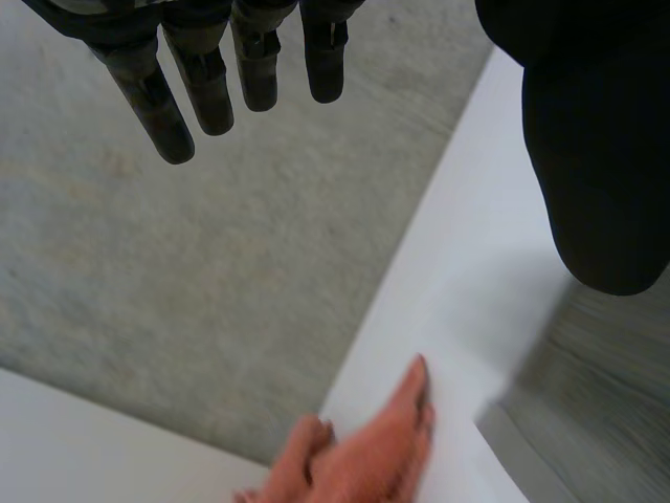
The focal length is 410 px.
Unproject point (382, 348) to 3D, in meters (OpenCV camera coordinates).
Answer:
(0.055, 0.110, 0.486)

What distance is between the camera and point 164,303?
57.8 cm

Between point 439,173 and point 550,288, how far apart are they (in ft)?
1.167

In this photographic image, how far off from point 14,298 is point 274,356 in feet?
1.188

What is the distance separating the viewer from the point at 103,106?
54.1 centimetres

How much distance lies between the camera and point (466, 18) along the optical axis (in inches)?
23.24

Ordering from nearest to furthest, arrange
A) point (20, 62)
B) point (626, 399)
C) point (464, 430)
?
point (626, 399) → point (464, 430) → point (20, 62)

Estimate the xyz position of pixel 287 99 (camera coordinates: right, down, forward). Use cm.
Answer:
(-6.8, -21.7, 57.1)

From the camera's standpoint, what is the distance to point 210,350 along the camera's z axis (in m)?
0.593

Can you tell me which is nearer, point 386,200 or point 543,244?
point 543,244

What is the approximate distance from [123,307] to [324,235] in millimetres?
299

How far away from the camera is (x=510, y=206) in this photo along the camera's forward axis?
345 mm

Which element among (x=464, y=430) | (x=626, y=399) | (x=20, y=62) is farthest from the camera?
(x=20, y=62)

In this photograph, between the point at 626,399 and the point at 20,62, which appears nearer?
the point at 626,399

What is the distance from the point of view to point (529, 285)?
276 mm

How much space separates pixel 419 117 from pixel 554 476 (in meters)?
0.506

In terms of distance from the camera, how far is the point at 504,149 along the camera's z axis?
406mm

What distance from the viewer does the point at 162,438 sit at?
22.17 inches

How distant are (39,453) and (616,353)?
55.8cm

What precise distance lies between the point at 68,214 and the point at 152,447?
0.331 meters

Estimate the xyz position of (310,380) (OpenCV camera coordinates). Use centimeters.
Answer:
(-3.8, 18.9, 61.6)

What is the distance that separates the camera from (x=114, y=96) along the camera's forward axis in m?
0.542

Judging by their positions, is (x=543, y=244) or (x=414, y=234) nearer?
(x=543, y=244)
